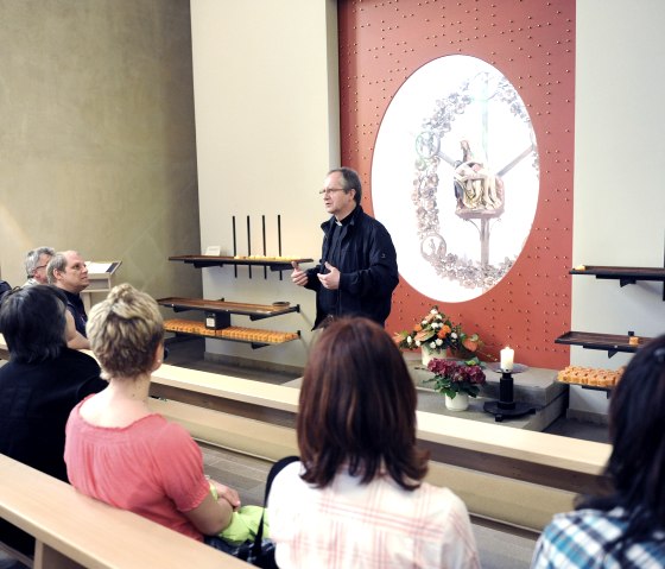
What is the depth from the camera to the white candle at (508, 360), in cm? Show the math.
Opposite edges: (507, 346), (507, 371)
Physical size across the line of sight ~ 17.0 cm
Size in pixels = 371 - 346 = 25 px
Focal length ~ 660 px
Depth = focal length * physical size / size in pixels = 660 * 17.0 / 25 = 448.8 cm
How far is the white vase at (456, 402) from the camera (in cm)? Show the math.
Opposite edges: (444, 402), (469, 402)
Physical size across the line of sight ~ 17.1 cm
Size in pixels = 469 - 444 = 25 px
Depth = focal length * physical size / size in pixels = 660 * 17.1 / 25 = 451.4 cm
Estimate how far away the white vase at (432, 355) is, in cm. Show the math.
Opposite edges: (421, 356), (446, 356)
Physical size across the line of sight ~ 19.8 cm
Size in pixels = 446 - 421 = 25 px
Depth = focal length * physical size / size in pixels = 660 * 19.8 / 25 = 522.7 cm
